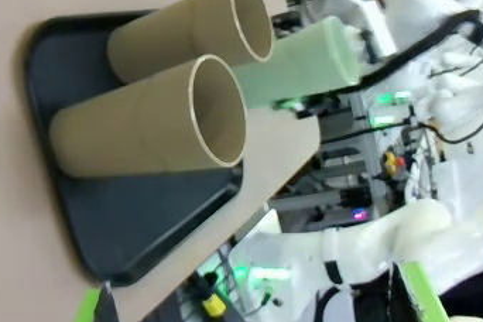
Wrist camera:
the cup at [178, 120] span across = 7 centimeters.
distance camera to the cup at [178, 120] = 33 centimeters.
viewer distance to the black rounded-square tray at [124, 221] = 46 centimeters.
